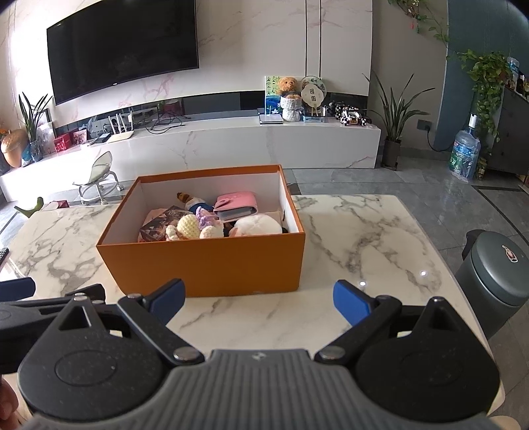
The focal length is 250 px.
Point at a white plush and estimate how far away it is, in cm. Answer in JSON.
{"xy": [256, 224], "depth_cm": 39.4}
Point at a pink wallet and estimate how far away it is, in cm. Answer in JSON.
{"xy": [232, 206], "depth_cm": 42.2}
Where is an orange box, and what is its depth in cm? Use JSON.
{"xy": [247, 265], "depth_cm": 33.1}
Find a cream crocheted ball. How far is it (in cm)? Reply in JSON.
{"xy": [188, 224], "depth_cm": 33.9}
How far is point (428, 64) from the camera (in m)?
1.346
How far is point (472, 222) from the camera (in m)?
1.134
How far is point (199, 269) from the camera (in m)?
0.329
